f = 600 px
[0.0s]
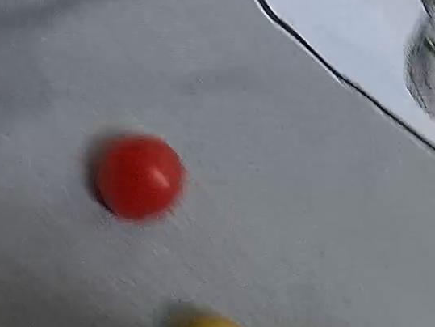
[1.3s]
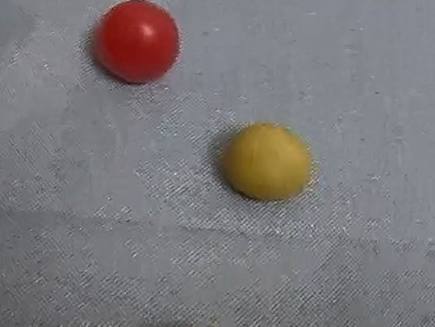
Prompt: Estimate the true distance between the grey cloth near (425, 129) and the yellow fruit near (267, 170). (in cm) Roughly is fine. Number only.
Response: 9

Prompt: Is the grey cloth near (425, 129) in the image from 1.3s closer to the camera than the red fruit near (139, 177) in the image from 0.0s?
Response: no

